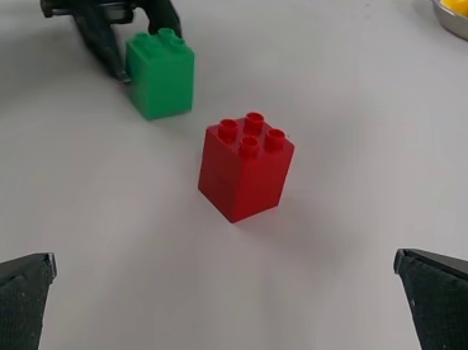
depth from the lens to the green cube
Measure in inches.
11.1 in
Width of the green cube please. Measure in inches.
1.5 in
